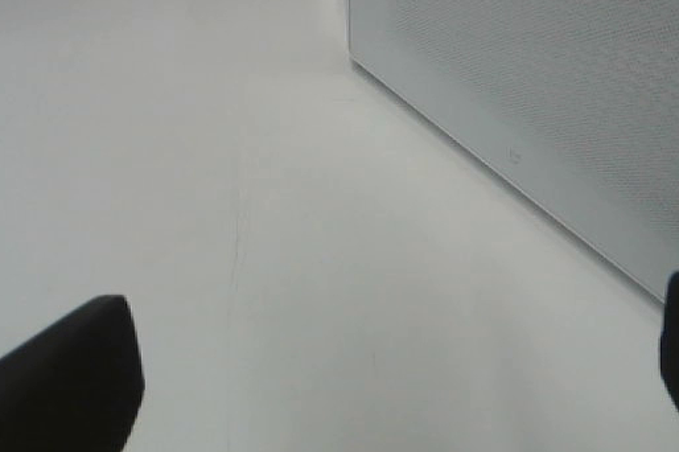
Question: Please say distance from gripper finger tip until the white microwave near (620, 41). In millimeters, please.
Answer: The white microwave near (620, 41) is 250 millimeters away.

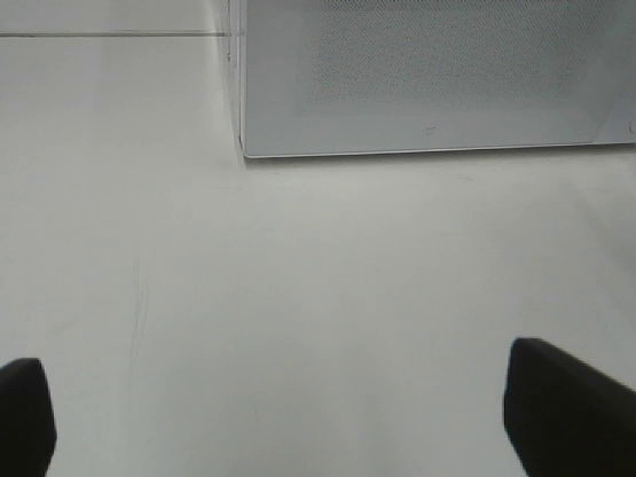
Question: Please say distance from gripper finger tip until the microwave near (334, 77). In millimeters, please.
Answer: The microwave near (334, 77) is 385 millimeters away.

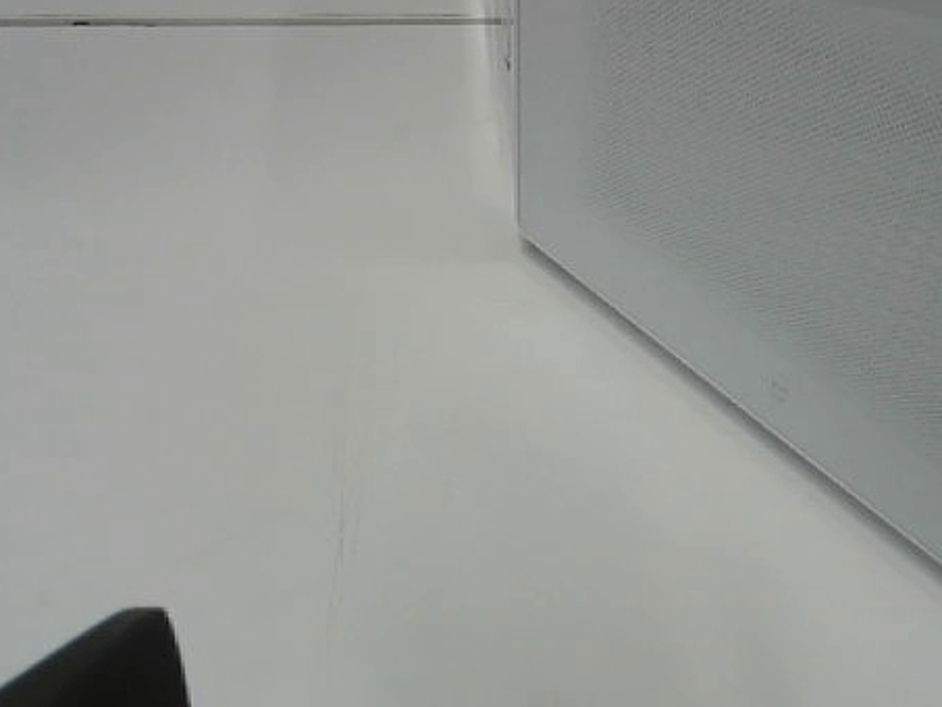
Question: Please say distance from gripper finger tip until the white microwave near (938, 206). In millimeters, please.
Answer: The white microwave near (938, 206) is 251 millimeters away.

